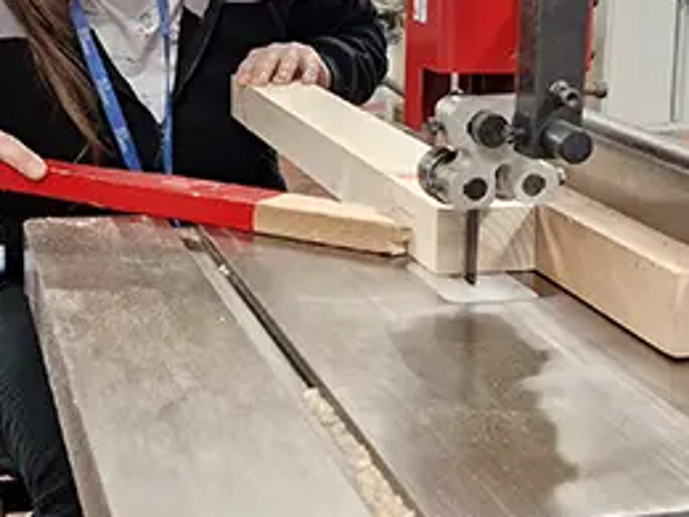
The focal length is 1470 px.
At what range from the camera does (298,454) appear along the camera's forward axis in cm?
67

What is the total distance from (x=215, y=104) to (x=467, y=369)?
81 centimetres

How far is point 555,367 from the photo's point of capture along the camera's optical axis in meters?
0.82

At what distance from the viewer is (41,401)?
4.16ft

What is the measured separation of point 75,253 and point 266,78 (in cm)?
49

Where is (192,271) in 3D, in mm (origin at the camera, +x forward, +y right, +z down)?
(1027, -106, 9)

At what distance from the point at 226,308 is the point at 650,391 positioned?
0.92 feet

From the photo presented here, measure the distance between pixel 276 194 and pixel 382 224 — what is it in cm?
11

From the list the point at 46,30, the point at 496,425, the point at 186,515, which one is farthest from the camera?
the point at 46,30

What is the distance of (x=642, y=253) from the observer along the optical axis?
880 millimetres

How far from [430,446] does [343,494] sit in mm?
75

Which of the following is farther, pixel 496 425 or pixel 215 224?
pixel 215 224

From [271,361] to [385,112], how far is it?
0.74 m

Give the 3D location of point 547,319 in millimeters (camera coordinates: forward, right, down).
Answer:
(922, 126, 38)

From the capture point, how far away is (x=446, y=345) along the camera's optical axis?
33.8 inches

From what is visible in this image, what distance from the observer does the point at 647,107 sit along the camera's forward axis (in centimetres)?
620

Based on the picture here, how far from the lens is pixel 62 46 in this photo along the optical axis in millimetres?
1465

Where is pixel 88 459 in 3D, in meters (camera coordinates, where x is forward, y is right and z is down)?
(0.67, -0.12, 0.09)

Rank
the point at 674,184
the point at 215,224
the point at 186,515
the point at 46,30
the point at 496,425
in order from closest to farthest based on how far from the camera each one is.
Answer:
the point at 186,515 < the point at 496,425 < the point at 674,184 < the point at 215,224 < the point at 46,30

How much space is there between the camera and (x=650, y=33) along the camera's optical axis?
609cm

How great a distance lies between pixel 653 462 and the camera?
67 cm

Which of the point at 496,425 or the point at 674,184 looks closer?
the point at 496,425
